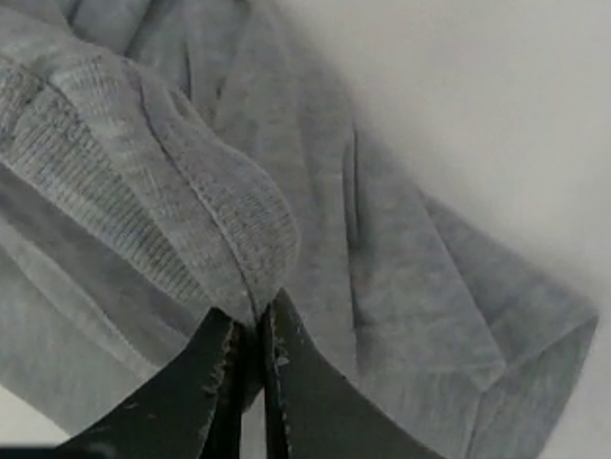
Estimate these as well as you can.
The actual distance between the spot at (x=355, y=113) and the spot at (x=405, y=401) is close to 4 in.
From where the picture was taken, the spot at (x=267, y=28) is about 11 in away.
The distance between the lens and the spot at (x=337, y=154) is 11 in.
In the real scene, the spot at (x=415, y=384) and the spot at (x=267, y=28) are separated by 5 in, point to point.
In this image, the depth of the spot at (x=355, y=113) is roughly 12 in.
